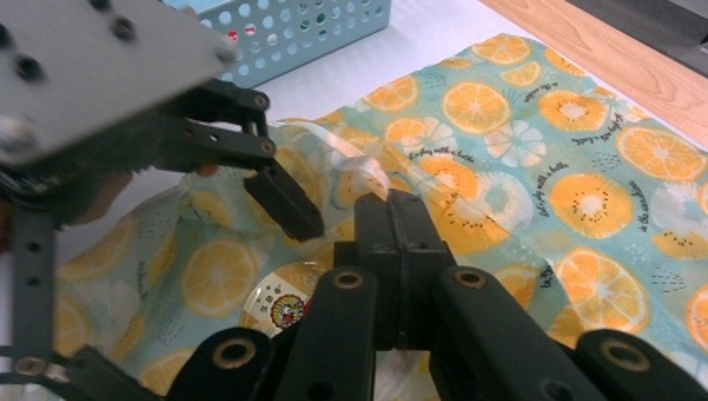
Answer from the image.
Judging from the image, how far is pixel (39, 328) from pixel (448, 251) in millimeters? Roughly is fine. 121 millimetres
Depth to pixel (448, 251), please. Answer in millimeters. Roughly is fine. 87 millimetres
Which has more distance from the camera: pixel (227, 87) or pixel (665, 86)? Pixel (665, 86)
Give the range difference of pixel (229, 27) relative to pixel (513, 261). Answer in millimeters. Roughly is fine. 105 millimetres
